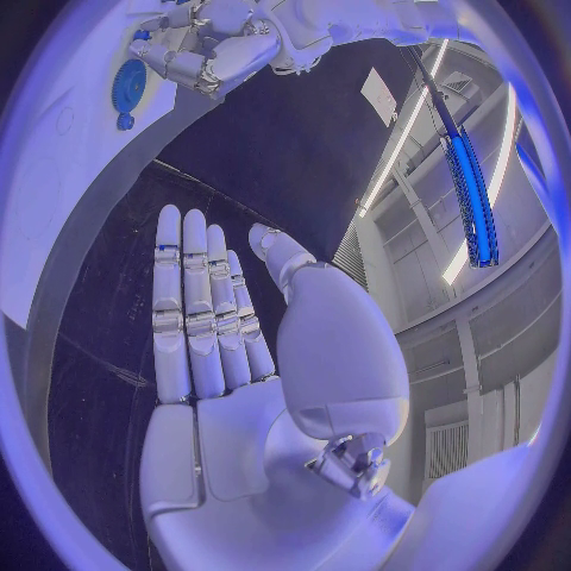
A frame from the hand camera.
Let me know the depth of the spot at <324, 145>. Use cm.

~77.3 cm

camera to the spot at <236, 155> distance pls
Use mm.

~727 mm

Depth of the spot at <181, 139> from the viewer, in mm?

~618 mm

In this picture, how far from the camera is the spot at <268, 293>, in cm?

~82.6 cm

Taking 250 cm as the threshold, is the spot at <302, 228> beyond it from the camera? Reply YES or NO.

NO

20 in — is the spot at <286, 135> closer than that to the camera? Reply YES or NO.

NO

